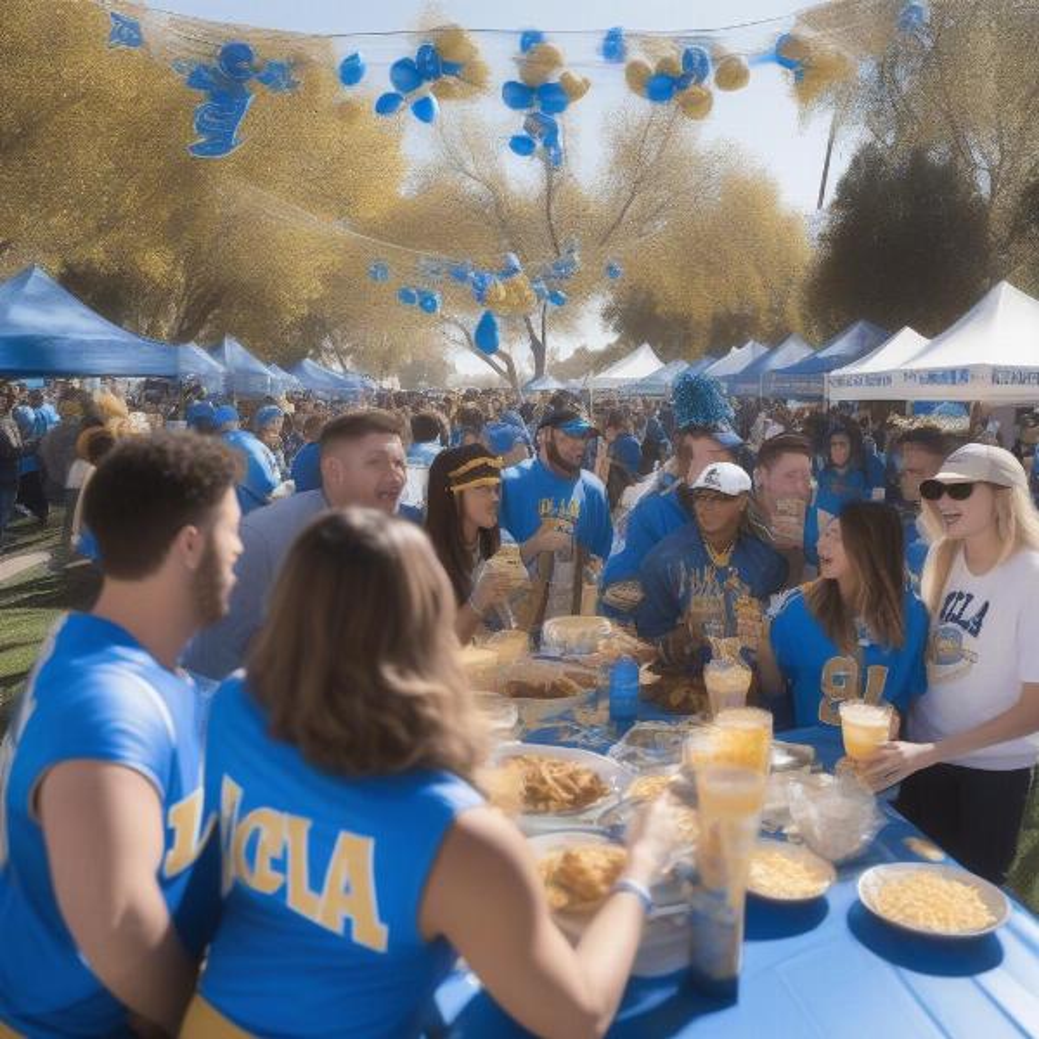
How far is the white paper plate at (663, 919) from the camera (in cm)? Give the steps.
Endpoints: (531, 846), (688, 903)
Actual span ≈ 32.4 cm
Span in pixels = sqrt((688 - 531)^2 + (903 - 846)^2) = 167 px
Focal length ≈ 830 px
Distance = focal length * actual span / span in pixels = 830 * 32.4 / 167 = 161.0 cm
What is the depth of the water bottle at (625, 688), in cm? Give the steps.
Endpoints: (623, 656), (623, 729)
Actual span ≈ 24.8 cm
Span in pixels = 729 - 656 = 73 px
Distance = focal length * actual span / span in pixels = 830 * 24.8 / 73 = 282.0 cm
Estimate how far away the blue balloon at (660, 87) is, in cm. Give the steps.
Endpoints: (645, 87), (677, 87)
Actual span ≈ 29.9 cm
Span in pixels = 677 - 645 = 32 px
Distance = focal length * actual span / span in pixels = 830 * 29.9 / 32 = 775.5 cm
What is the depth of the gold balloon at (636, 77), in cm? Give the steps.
Endpoints: (639, 58), (639, 96)
Actual span ≈ 34.2 cm
Span in pixels = 96 - 58 = 38 px
Distance = focal length * actual span / span in pixels = 830 * 34.2 / 38 = 747.0 cm
